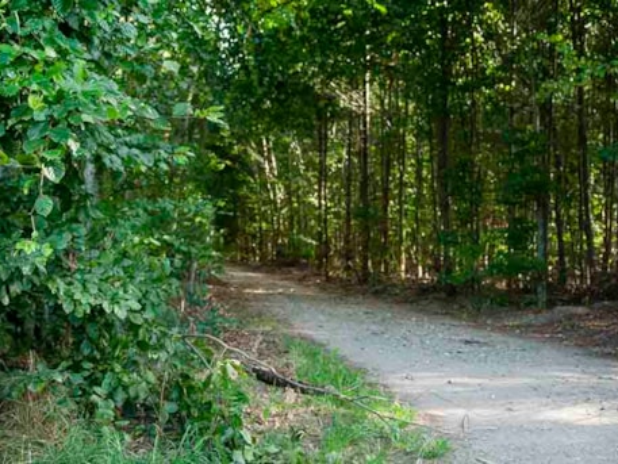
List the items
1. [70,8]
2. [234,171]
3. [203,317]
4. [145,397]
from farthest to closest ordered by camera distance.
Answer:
1. [234,171]
2. [203,317]
3. [145,397]
4. [70,8]

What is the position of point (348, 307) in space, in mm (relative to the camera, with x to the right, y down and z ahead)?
(893, 1723, 17040)

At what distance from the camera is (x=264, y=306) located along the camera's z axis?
54.8 feet

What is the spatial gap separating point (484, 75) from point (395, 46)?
2423 millimetres

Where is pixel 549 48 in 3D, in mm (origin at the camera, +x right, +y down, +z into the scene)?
(5315, -4060, 16504)

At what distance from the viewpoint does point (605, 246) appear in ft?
60.3

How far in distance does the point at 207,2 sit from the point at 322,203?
62.2 ft

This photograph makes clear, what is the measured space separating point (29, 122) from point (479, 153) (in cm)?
1692

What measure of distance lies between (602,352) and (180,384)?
7.66m

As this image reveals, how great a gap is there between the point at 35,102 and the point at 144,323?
2157 mm

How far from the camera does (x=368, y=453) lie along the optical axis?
5633mm

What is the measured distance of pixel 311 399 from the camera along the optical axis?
22.4 ft

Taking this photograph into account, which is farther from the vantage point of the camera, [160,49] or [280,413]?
[280,413]

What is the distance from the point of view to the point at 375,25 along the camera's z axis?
60.5 ft

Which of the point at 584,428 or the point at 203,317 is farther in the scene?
the point at 203,317

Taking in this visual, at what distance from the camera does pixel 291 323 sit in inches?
531

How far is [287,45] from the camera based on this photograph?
53.9 feet

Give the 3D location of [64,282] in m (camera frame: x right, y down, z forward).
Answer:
(-1.49, 0.31, 4.59)

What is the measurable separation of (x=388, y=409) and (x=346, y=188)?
18.2 metres

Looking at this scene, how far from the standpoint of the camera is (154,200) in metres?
9.36

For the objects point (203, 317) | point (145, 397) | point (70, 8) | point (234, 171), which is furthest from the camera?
point (234, 171)

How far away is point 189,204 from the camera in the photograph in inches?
358

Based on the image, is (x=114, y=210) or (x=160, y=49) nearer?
(x=160, y=49)
